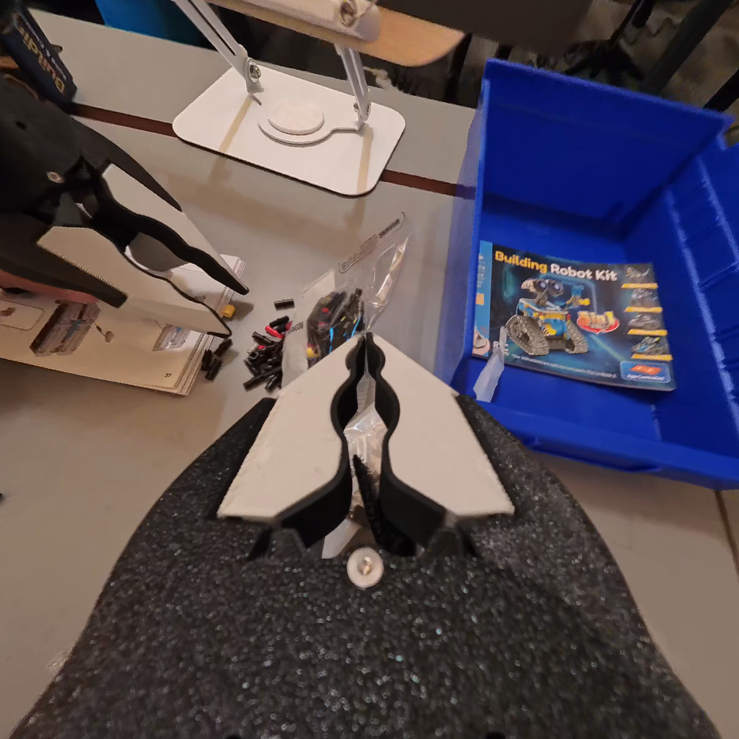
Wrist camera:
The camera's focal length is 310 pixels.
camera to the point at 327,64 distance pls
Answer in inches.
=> Estimated at 65.0 in.
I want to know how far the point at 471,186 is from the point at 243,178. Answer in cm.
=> Best guess: 23.2 cm.
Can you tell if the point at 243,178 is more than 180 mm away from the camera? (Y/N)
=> Y.
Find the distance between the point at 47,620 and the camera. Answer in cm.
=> 16.5 cm or so.
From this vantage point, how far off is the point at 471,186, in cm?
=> The point at 471,186 sits about 21.1 cm away.
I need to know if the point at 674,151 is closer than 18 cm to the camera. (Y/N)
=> N.
